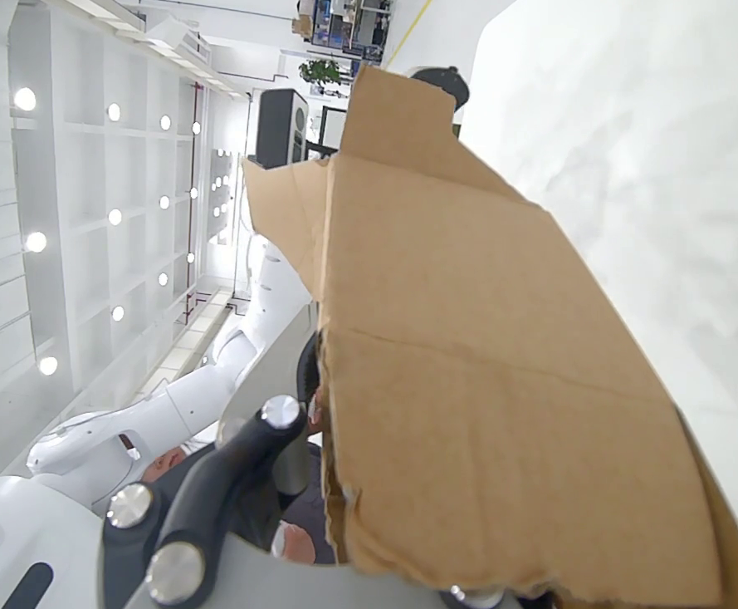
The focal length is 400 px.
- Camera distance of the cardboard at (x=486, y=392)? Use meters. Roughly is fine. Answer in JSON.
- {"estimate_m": 0.08}
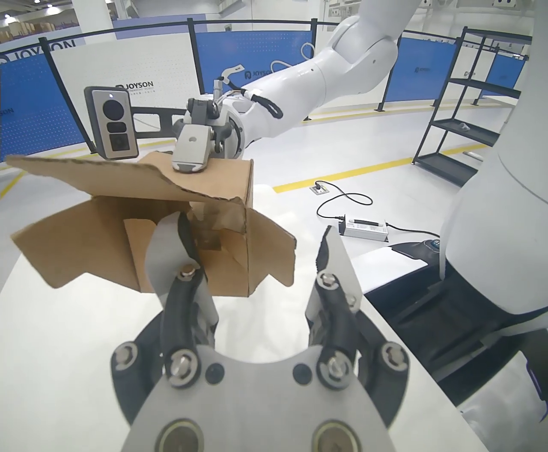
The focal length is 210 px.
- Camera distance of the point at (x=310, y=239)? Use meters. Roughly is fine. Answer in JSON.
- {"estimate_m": 0.44}
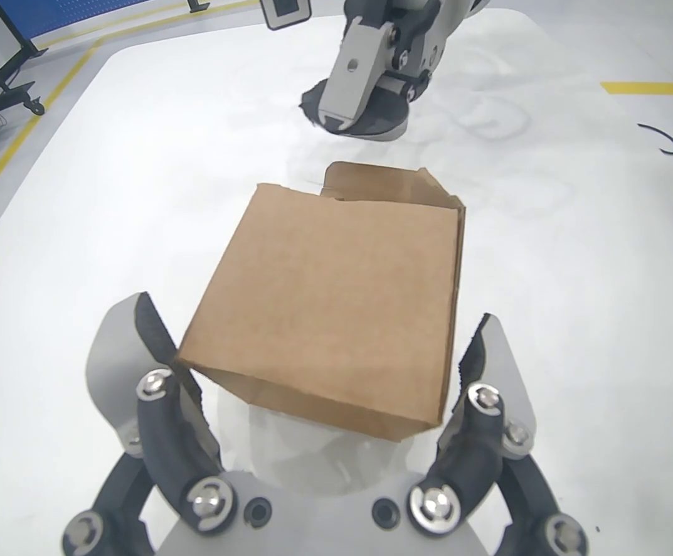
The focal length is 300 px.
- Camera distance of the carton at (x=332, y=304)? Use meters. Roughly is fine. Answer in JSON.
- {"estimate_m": 0.09}
